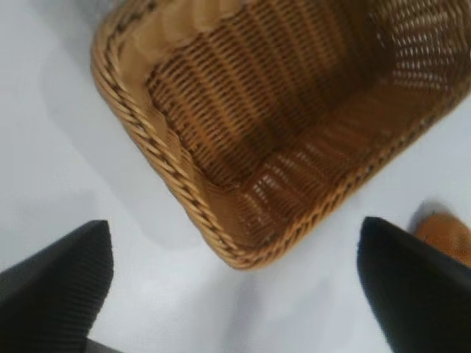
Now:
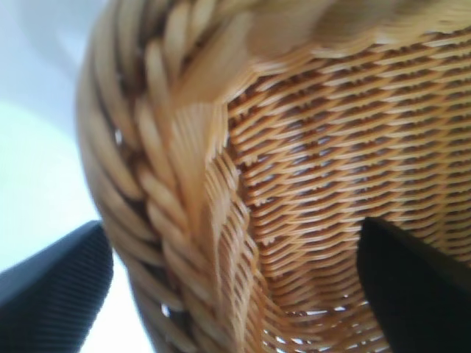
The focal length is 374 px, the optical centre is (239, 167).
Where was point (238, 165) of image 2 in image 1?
[162, 112]
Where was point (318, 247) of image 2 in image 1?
[220, 143]
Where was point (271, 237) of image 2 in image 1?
[194, 145]
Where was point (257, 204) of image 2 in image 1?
[180, 129]
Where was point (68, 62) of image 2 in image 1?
[59, 90]
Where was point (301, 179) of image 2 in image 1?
[195, 109]
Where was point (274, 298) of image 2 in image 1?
[210, 180]
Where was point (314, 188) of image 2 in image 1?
[204, 111]
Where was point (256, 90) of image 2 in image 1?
[155, 72]
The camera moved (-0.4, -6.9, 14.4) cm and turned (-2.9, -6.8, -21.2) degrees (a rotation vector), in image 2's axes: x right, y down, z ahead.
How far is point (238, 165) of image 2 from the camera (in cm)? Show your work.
Match in image 1: (162, 112)
Lens distortion: small
With the camera's turn undone = (162, 112) rotated by (2.9, 6.8, 21.2) degrees = (234, 78)
Parallax in y = 78 − 165 = -87 px
Pixels from centre = 78 − 167 = -89 px
Depth = (focal length × move down − pixels from centre × move ahead) / parallax = (374 × (-6.9) − (-89) × 14.4) / (-87) = (-2580.6 − (-1281.6)) / (-87) = -1299 / (-87) = 14.9 cm
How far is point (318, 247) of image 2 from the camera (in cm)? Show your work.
Match in image 1: (220, 143)
Lens distortion: small
With the camera's turn undone = (220, 143) rotated by (2.9, 6.8, 21.2) degrees = (277, 127)
Parallax in y = 127 − 247 = -120 px
Pixels from centre = 127 − 167 = -40 px
Depth = (focal length × move down − pixels from centre × move ahead) / parallax = (374 × (-6.9) − (-40) × 14.4) / (-120) = (-2580.6 − (-576)) / (-120) = -2004.6 / (-120) = 16.7 cm
